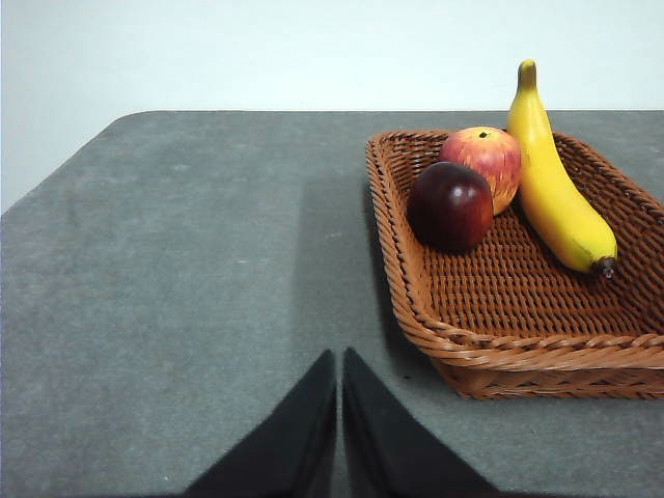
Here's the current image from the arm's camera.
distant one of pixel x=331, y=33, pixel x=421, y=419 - pixel x=331, y=33
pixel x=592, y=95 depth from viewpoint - 710 mm
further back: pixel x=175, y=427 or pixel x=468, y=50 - pixel x=468, y=50
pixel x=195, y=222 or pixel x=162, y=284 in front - pixel x=162, y=284
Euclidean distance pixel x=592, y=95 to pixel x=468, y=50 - 209 mm
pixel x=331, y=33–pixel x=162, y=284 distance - 457 mm
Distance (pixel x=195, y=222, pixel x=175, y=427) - 215 mm
